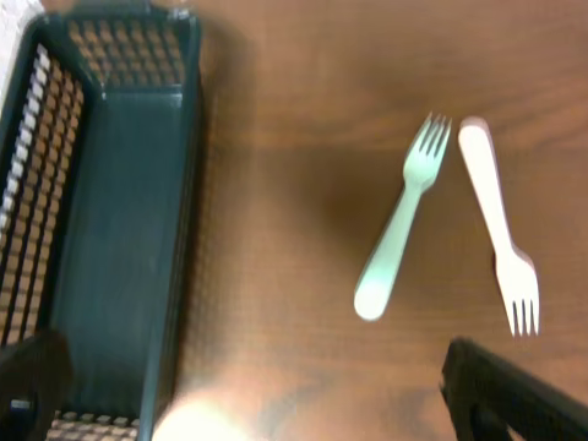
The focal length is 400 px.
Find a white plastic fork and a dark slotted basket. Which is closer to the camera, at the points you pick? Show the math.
White plastic fork: at (517, 277), depth ≈ 28.2 cm
Dark slotted basket: at (70, 270), depth ≈ 31.8 cm
Depths: 28.2 < 31.8
Closer to the camera: white plastic fork
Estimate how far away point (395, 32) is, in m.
0.352
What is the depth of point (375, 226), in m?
0.305
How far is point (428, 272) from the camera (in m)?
0.292
